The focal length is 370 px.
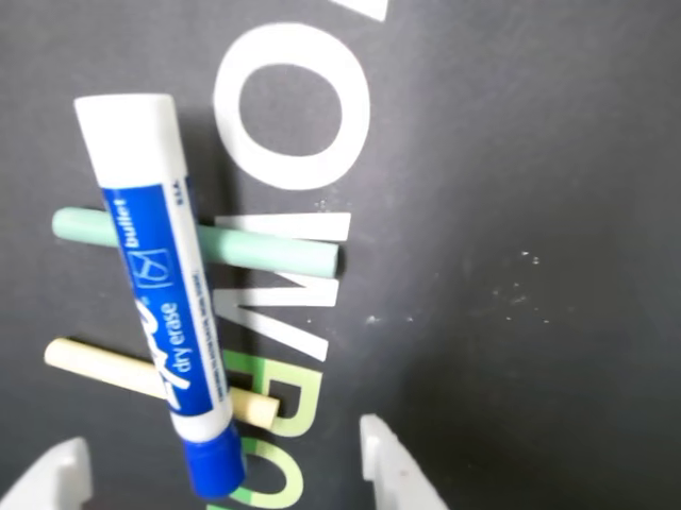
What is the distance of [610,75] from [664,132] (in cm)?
1.8

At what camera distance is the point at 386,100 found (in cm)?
8.8

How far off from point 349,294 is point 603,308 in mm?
69

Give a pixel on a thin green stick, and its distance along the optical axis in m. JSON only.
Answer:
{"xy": [276, 251], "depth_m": 0.097}

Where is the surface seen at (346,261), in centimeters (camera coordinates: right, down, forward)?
(0.2, 0.0, 10.5)

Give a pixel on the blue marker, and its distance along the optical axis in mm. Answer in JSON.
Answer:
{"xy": [163, 298], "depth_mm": 87}

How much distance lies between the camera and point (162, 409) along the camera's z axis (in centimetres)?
13.9

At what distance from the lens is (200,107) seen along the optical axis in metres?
0.095

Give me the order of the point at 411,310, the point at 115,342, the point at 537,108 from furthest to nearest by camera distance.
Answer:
the point at 115,342, the point at 411,310, the point at 537,108

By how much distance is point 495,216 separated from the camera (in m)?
0.095

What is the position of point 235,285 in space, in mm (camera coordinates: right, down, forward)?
(-32, 8, 114)

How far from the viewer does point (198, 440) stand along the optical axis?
10.7cm

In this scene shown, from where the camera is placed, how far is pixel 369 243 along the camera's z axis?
10.2 centimetres

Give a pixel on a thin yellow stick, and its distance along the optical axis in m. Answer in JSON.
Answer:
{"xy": [96, 364], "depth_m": 0.125}

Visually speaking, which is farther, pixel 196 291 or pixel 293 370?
pixel 293 370

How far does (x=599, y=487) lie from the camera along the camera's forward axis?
0.124 m

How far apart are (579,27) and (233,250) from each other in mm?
94

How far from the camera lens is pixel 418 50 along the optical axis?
83 mm

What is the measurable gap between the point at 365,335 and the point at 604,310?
0.066 meters

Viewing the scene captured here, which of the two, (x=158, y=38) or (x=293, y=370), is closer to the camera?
(x=158, y=38)
